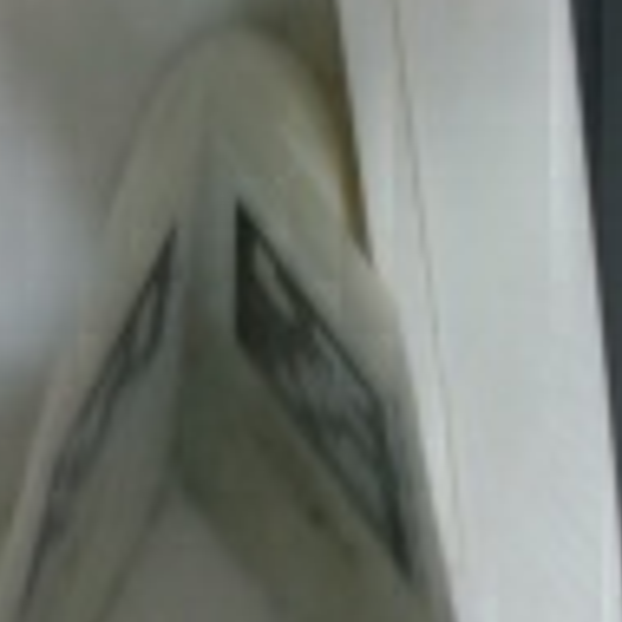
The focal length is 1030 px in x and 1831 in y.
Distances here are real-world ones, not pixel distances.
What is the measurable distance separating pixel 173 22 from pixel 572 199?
0.194 feet

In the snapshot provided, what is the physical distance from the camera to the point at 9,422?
16.2 centimetres

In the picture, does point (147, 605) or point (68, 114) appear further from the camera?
point (68, 114)

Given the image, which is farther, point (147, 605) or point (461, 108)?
point (461, 108)

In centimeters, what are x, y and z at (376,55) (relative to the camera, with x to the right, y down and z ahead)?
(0.8, -1.7, 12.4)

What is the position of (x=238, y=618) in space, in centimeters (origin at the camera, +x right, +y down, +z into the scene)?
(-0.5, 1.1, 6.6)

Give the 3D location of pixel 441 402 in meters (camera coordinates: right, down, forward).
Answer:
(0.017, 0.007, 0.134)

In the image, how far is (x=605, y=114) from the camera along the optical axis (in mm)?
156

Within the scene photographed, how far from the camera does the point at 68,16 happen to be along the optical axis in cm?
15.0

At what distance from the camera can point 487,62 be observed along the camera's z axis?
0.125m

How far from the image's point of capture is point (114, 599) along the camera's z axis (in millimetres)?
69

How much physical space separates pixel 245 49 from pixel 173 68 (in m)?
0.012

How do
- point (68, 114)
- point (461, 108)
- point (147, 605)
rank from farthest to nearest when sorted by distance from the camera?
point (68, 114) > point (461, 108) > point (147, 605)

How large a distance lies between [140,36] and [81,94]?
0.034 ft

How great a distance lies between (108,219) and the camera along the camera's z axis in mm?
156

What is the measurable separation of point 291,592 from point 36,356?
4.08 inches

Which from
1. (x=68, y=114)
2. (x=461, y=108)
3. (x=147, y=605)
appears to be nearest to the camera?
(x=147, y=605)

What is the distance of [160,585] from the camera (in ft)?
0.222

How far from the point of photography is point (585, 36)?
15.3 cm

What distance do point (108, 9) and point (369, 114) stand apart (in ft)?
0.148

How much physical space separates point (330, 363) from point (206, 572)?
0.083 ft

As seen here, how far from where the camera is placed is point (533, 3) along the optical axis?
123 mm
